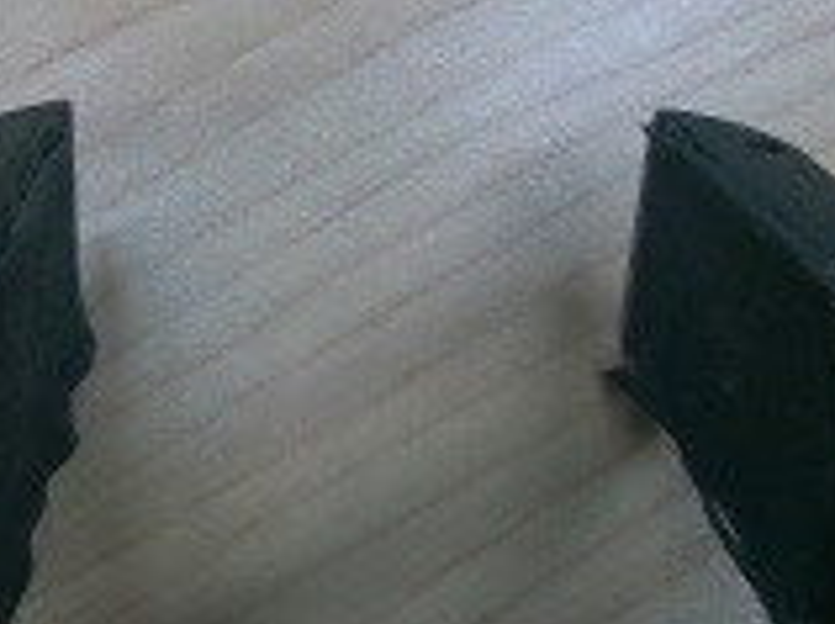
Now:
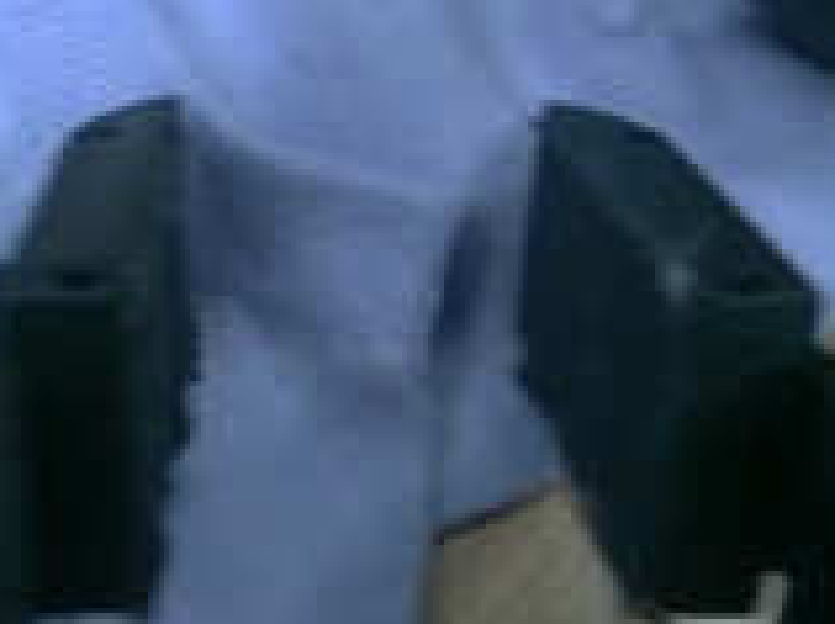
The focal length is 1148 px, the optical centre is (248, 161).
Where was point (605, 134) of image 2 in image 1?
on the gripper
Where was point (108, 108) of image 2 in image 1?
moved
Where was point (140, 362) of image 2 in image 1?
on the gripper
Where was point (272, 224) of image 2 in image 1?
moved
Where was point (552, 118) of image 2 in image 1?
on the gripper
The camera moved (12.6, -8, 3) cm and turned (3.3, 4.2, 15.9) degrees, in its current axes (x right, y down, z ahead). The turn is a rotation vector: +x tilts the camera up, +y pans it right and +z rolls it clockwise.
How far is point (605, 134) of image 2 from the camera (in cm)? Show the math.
Same point in image 1: it moves with the camera, so can't triangulate
Estimated depth ~ 8.8 cm
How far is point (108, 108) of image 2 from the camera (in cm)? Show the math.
Same point in image 1: it moved, so can't triangulate
Estimated depth ~ 9.8 cm
